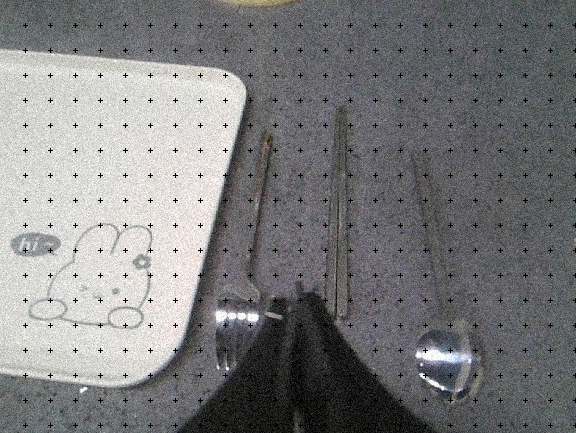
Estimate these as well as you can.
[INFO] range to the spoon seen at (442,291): 11.8 in
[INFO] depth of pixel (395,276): 12.1 in
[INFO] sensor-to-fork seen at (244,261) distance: 12.3 in
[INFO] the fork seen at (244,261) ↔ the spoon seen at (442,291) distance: 4.9 in
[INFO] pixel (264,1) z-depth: 19.1 in
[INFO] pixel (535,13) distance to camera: 19.2 in
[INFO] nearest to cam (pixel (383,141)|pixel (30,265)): pixel (30,265)
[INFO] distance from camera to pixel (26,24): 18.3 in
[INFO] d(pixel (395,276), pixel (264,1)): 12.7 in
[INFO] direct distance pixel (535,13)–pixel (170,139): 15.1 in
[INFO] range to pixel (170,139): 14.8 in
